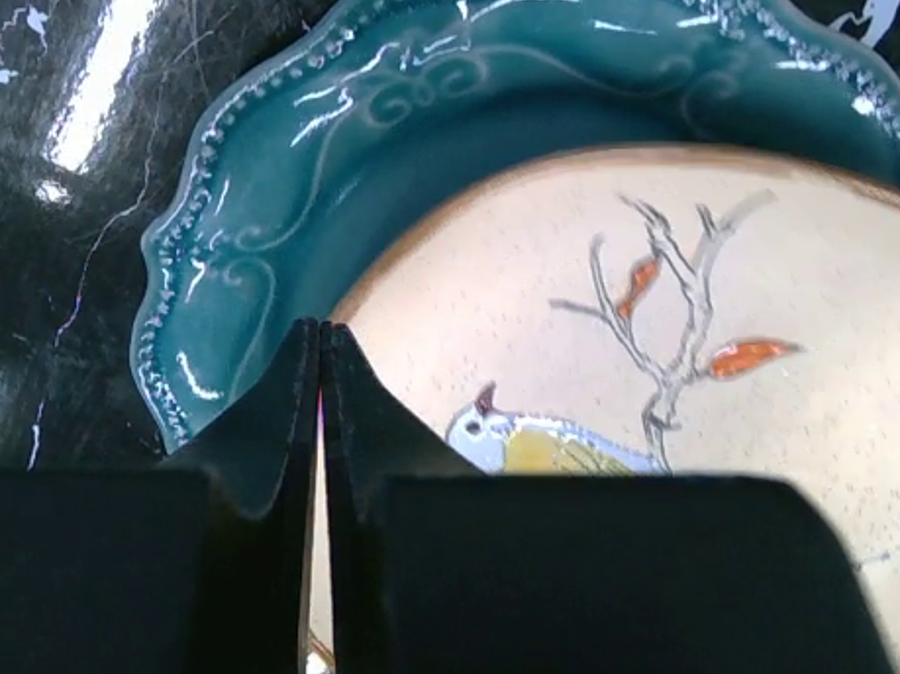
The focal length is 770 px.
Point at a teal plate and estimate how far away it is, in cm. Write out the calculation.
Pixel: (444, 77)
Edge pixels: (144, 253), (845, 37)
Size in pixels = √((845 − 144)² + (253 − 37)²) = 734 px
Actual size ≈ 16.1 cm
Distance = focal length × actual size ÷ size in pixels = 770 × 16.1 ÷ 734 = 16.9 cm
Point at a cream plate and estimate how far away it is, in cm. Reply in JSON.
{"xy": [644, 308], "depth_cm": 18.0}
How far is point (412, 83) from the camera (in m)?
0.171
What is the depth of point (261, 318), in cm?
20.4
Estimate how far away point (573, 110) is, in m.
0.180
